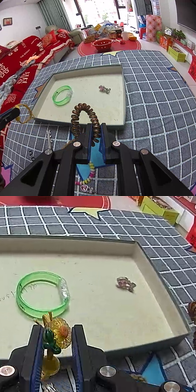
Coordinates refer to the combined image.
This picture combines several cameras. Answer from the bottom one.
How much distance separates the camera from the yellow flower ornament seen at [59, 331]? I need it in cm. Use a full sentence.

Relative to the camera, the yellow flower ornament seen at [59, 331] sits at a depth of 11.6 centimetres.

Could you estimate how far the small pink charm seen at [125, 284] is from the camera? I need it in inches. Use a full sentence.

Along the camera's viewing axis, the small pink charm seen at [125, 284] is 13.6 inches out.

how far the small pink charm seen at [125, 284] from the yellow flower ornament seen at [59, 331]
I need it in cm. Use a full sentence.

The direct distance between the small pink charm seen at [125, 284] and the yellow flower ornament seen at [59, 331] works out to 24.1 centimetres.

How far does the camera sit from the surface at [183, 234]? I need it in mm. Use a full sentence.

The surface at [183, 234] is at a depth of 1919 millimetres.

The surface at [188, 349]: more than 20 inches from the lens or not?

no

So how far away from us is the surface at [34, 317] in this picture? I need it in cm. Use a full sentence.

The distance between the lens and the surface at [34, 317] is 25.5 centimetres.

